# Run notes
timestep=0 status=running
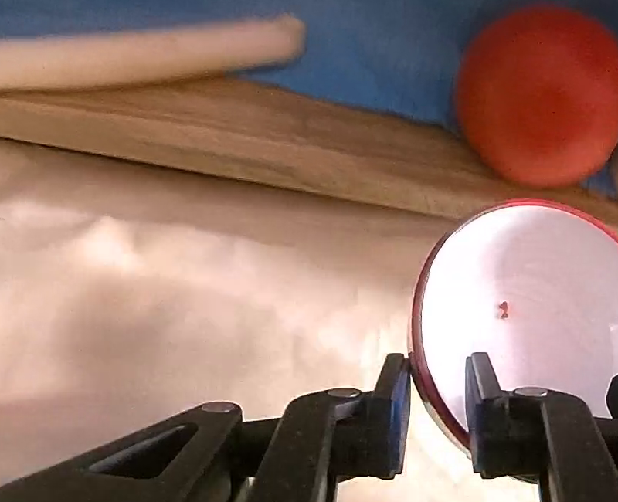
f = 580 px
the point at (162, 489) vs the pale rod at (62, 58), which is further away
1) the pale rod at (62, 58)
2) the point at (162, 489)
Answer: 1
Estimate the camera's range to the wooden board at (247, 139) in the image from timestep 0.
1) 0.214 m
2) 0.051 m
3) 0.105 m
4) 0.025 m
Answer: 1
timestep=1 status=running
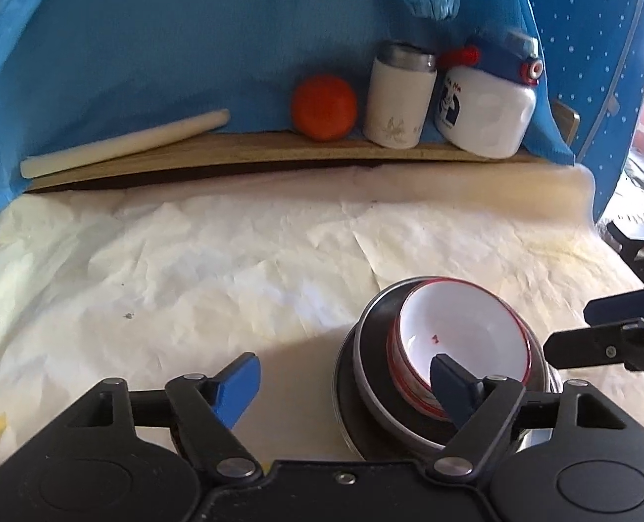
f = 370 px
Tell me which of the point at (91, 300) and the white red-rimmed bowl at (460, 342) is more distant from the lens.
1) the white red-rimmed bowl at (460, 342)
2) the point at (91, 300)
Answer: 2
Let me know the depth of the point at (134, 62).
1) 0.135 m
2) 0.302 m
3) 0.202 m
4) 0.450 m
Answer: 2
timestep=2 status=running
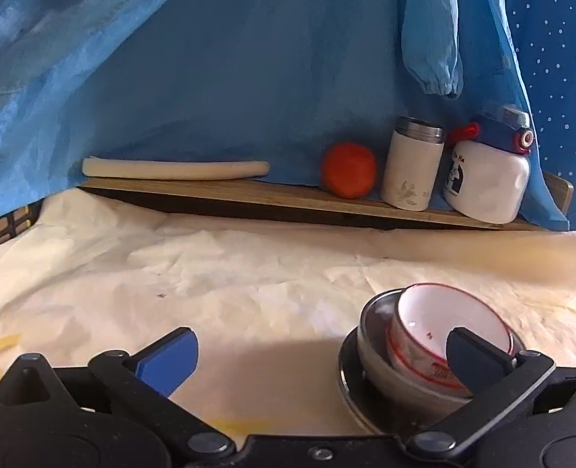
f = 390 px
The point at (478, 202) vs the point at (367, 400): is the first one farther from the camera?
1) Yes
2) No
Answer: 1
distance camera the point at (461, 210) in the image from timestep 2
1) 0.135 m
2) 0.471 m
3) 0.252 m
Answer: 2
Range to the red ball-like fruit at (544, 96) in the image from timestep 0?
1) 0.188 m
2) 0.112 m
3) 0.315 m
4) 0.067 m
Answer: 1
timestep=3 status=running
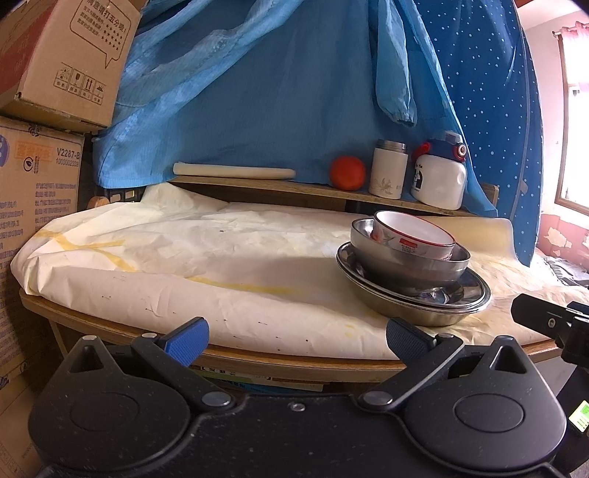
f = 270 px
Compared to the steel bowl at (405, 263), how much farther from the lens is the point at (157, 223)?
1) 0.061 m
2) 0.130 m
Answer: 2
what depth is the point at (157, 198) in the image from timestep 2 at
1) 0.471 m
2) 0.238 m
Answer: 1
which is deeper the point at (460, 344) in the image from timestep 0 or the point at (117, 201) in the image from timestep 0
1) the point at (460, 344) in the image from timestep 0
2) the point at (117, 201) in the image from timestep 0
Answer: 2
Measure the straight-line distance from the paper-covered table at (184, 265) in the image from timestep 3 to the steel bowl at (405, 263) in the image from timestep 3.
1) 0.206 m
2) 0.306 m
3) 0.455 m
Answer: 1
